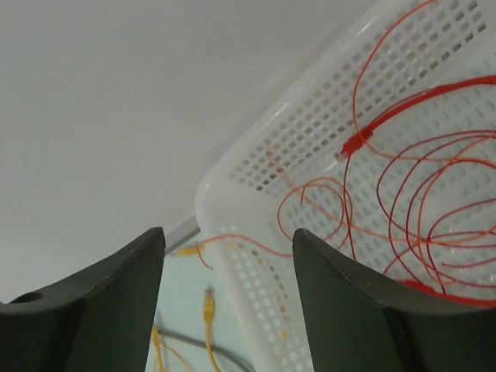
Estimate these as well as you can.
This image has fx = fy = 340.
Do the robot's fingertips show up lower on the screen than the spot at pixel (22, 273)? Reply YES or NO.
NO

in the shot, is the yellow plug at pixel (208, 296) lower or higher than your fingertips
Lower

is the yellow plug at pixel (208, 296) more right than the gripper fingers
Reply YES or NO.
NO

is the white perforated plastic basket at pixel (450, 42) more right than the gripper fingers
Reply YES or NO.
YES

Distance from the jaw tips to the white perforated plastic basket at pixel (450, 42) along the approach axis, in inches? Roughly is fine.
About 8 in

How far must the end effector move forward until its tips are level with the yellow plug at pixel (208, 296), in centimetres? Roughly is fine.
About 11 cm

